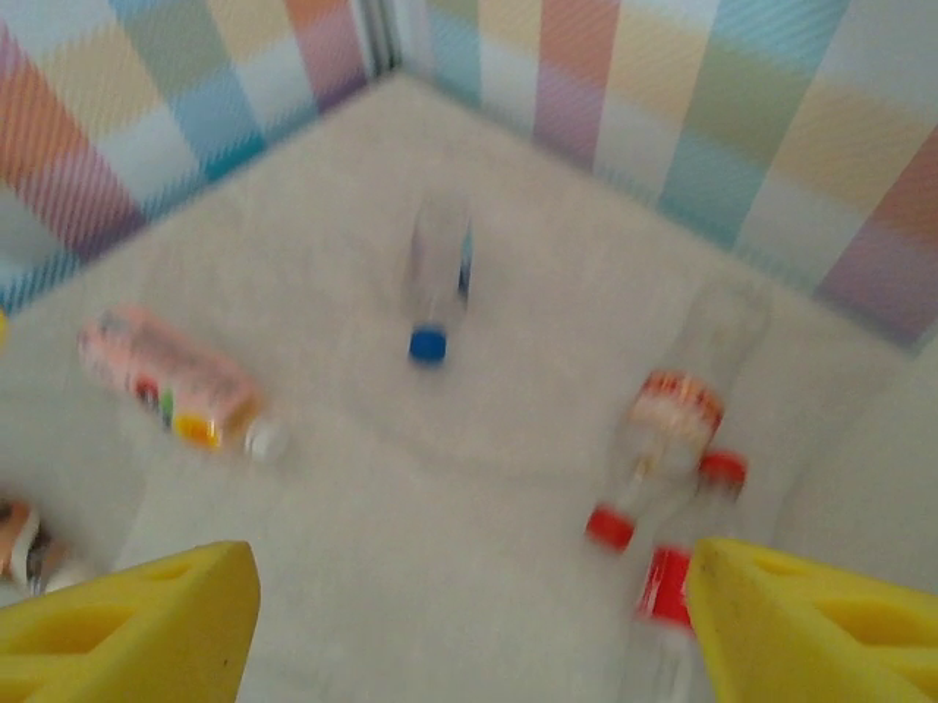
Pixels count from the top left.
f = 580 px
Prompt: To give the round cap at <428, 340> more sideways clearance from the white bottle cap at <266, 440>, which way should the round cap at <428, 340> be slid in the image, left or right?
Response: right

Prompt: Moving from the white bottle cap at <266, 440> to the round cap at <428, 340>, does the horizontal pixel coordinate increase?
Response: yes

